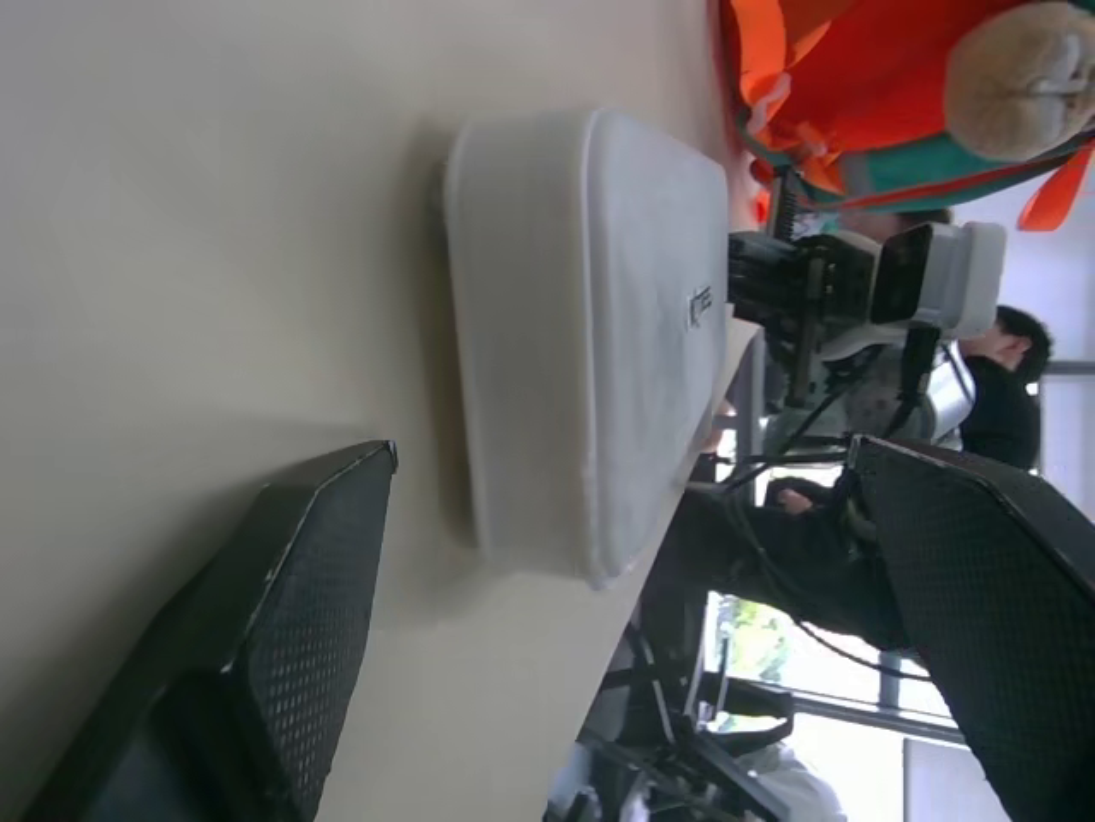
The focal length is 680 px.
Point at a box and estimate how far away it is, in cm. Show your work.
Pixel: (582, 327)
Edges: (579, 113), (612, 582)
Size in the image = √((612 - 579)² + (582 - 113)²) = 470 px
Physical size ≈ 7.7 cm
Distance = focal length · physical size / size in the image = 680 · 7.7 / 470 = 11.1 cm
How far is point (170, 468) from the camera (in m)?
0.076
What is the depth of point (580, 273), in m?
0.101
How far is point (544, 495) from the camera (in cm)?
11.5
